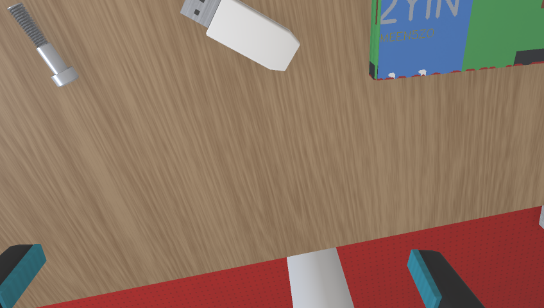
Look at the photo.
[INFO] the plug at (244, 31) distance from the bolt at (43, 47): 7.9 cm
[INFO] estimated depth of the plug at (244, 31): 14.4 cm
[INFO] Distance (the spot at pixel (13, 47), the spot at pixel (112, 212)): 8.8 cm
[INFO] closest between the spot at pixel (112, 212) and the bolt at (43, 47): The bolt at (43, 47)
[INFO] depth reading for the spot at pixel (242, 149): 17.7 cm
